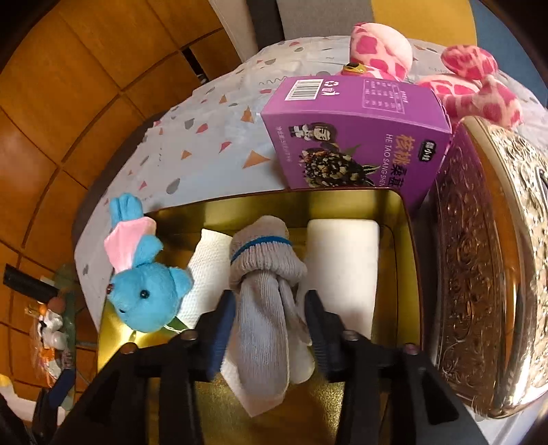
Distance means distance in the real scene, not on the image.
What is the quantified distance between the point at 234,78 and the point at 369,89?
47.8 cm

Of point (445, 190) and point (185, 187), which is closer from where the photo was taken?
point (445, 190)

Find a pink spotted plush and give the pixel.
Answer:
(380, 48)

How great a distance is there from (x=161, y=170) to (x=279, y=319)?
0.353 metres

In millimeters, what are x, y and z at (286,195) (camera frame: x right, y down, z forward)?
(12, -32, 152)

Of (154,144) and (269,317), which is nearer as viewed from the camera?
(269,317)

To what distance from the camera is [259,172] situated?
24.0 cm

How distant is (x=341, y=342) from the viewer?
0.074 meters

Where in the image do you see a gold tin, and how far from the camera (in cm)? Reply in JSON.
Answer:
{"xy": [343, 202], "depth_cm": 14.5}

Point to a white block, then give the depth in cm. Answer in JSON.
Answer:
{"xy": [343, 267], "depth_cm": 14.3}

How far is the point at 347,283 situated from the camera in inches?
5.41

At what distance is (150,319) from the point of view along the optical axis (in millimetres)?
163

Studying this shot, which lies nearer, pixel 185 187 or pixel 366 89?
pixel 366 89

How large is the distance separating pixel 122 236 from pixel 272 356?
0.181 metres

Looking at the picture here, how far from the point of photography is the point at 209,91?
0.449 m

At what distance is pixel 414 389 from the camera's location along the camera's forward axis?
4.2cm

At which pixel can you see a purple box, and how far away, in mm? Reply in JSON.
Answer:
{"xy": [360, 137], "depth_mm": 107}

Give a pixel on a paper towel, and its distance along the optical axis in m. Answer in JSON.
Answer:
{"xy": [209, 260], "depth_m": 0.198}

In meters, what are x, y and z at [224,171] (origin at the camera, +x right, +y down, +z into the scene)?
(-0.060, -0.090, 0.264)

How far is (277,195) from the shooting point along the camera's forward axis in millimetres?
154

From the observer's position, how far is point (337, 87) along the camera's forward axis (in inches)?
4.26

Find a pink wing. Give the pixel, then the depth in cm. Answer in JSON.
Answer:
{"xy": [129, 242], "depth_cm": 17.3}

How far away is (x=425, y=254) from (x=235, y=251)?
15.5cm
